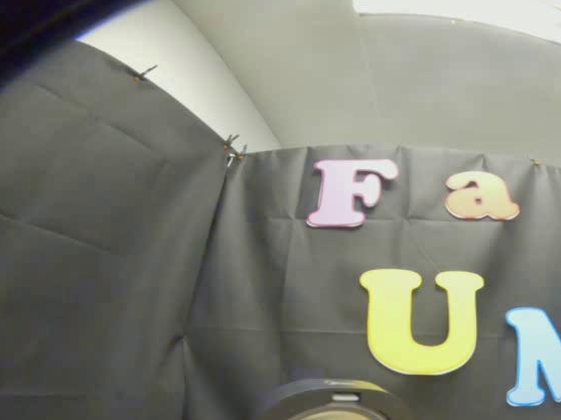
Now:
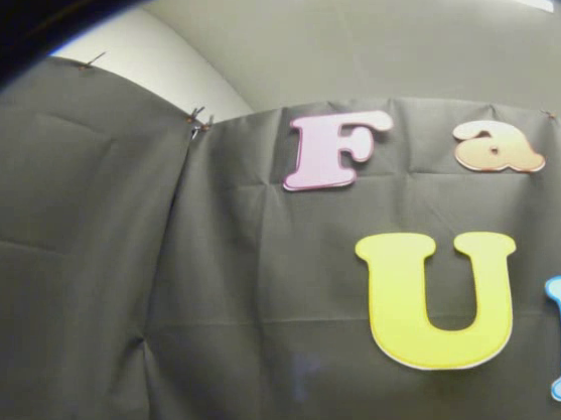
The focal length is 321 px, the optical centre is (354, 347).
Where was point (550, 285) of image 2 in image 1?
[510, 315]
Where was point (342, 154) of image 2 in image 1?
[355, 198]
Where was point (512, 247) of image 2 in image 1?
[480, 284]
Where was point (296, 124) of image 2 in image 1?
[319, 166]
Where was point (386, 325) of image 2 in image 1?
[379, 339]
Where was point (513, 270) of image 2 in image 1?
[480, 302]
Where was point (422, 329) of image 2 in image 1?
[406, 344]
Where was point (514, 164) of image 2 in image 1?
[492, 213]
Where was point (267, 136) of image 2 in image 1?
[294, 174]
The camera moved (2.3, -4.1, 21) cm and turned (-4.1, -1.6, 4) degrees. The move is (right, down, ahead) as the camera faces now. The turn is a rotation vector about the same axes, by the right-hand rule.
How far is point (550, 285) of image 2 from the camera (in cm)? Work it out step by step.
Same point in image 1: (510, 315)
Lens distortion: too large to triangulate
Depth by eye ≈ 61.9 cm
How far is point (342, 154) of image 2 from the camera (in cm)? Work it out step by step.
Same point in image 1: (355, 198)
Lens distortion: too large to triangulate
Depth by eye ≈ 73.4 cm
